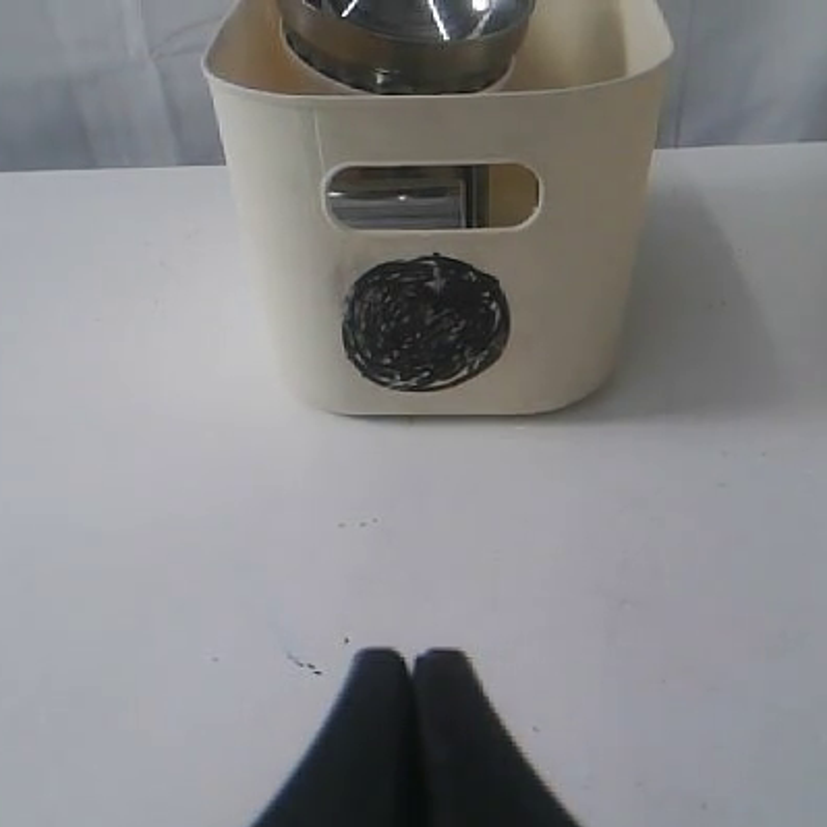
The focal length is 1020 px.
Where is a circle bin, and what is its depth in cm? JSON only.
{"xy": [479, 305], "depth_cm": 40.1}
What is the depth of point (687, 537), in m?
0.374
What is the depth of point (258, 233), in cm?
39.9
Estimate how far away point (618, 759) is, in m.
0.295
